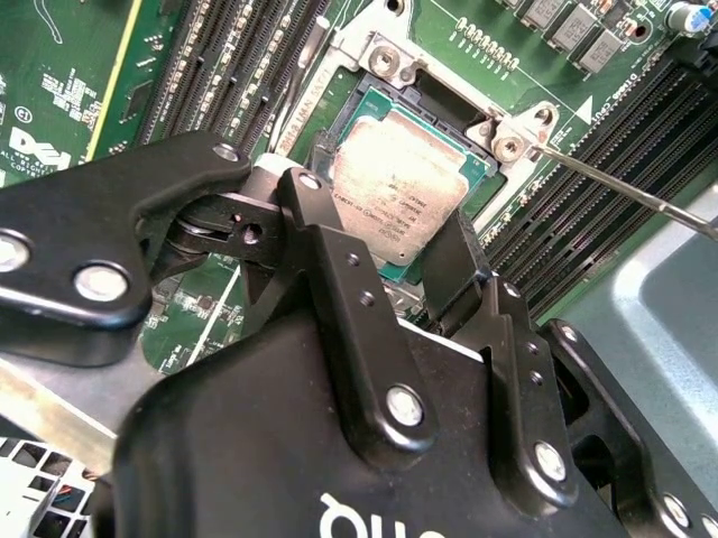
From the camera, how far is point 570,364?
110mm

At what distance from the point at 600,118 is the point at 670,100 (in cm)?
2.0

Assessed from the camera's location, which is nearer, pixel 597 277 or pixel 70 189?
pixel 70 189

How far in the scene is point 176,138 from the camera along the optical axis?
0.331 feet

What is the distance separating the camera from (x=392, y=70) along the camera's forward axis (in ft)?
0.420

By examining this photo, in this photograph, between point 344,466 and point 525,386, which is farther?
point 525,386

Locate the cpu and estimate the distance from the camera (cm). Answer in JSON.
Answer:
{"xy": [398, 207], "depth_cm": 14.7}

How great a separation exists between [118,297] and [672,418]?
0.147m

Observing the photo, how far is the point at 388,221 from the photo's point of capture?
0.491 feet

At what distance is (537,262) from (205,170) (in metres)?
0.125

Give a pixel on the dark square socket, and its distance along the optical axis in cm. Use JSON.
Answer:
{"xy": [346, 116], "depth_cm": 13.8}

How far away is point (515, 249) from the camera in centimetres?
16.4

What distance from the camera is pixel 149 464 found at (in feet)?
0.169

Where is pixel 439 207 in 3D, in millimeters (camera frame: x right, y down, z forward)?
(27, -20, 147)

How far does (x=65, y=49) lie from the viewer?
0.131 meters

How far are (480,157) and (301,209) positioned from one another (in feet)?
0.232

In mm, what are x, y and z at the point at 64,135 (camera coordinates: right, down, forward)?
(-97, -44, 145)

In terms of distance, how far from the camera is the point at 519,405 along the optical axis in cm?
8.1

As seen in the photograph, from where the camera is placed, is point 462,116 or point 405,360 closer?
point 405,360
